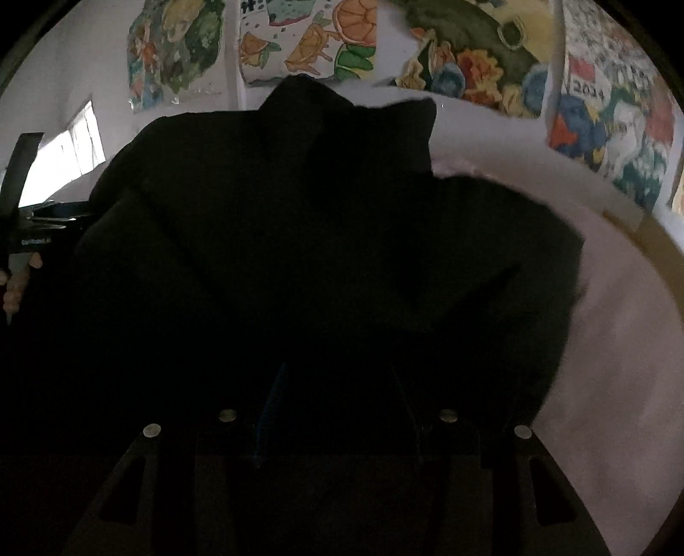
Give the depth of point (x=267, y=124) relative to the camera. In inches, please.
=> around 9.1 inches
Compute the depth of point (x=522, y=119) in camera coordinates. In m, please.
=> around 0.239 metres
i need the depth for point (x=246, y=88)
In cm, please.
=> around 36.1 centimetres
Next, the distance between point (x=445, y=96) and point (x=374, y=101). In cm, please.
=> around 10.8 centimetres
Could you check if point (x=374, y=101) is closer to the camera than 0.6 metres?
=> yes
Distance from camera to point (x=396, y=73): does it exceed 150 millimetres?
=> yes
